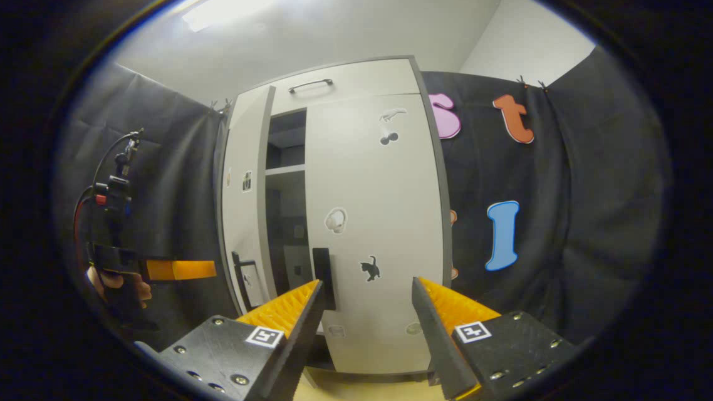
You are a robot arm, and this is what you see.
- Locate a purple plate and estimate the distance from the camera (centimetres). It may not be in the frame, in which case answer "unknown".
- unknown
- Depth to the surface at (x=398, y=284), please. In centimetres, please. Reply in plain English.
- Looks like 32.9 centimetres.
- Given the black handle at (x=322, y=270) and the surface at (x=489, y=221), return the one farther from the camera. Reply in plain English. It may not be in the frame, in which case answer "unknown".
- The surface at (x=489, y=221) is farther.
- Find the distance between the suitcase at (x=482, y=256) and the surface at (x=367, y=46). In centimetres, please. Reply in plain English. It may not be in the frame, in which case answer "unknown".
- unknown
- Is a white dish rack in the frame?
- No
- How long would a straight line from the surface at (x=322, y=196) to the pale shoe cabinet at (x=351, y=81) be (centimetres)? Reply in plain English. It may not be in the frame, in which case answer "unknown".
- 30.8 centimetres
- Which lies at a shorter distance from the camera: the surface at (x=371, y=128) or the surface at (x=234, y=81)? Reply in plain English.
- the surface at (x=371, y=128)
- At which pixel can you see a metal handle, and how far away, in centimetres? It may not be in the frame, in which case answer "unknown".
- (x=311, y=86), 40.9 centimetres
